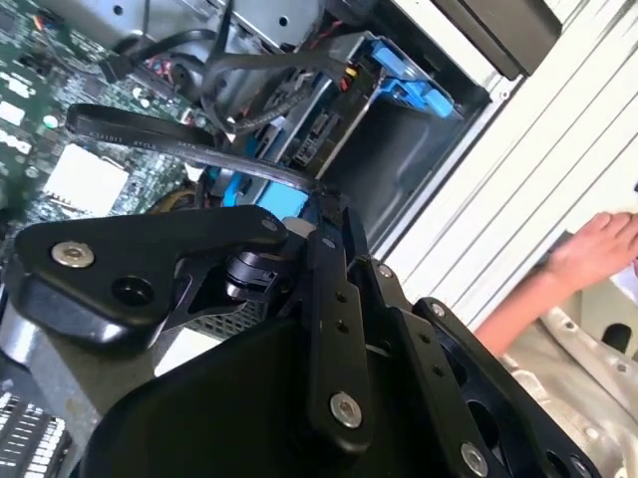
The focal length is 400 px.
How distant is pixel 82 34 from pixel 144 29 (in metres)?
0.040

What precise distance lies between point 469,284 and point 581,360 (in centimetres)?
37.3

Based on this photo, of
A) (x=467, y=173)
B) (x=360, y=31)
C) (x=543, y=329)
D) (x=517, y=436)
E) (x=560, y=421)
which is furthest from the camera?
(x=543, y=329)

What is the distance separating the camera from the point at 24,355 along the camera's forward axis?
0.067 m

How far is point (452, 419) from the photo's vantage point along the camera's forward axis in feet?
0.230

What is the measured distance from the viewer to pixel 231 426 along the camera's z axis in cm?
6.1

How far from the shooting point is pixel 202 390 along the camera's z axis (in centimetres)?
6.4

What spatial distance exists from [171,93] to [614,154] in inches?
17.67

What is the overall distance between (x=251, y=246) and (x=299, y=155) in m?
0.105

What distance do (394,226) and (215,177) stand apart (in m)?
0.110

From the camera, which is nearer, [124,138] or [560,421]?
[124,138]

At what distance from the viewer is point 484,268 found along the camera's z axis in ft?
1.473

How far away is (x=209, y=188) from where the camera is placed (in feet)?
0.806

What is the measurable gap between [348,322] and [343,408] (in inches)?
0.95

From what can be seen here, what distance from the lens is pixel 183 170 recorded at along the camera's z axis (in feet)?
1.023

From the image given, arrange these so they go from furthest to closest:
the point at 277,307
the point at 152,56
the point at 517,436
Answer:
the point at 152,56
the point at 277,307
the point at 517,436

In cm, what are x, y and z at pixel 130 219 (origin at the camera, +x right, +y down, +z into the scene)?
(-4.1, -0.4, 8.5)

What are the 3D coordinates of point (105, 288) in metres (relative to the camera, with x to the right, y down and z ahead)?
(-0.036, 0.009, 0.067)

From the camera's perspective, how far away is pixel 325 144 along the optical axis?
19.7 centimetres

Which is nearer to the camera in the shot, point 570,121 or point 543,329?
point 570,121

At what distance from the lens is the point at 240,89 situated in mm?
310

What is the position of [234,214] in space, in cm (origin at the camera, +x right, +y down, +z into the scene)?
(-2.2, -0.6, 10.7)

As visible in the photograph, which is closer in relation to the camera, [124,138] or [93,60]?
[124,138]
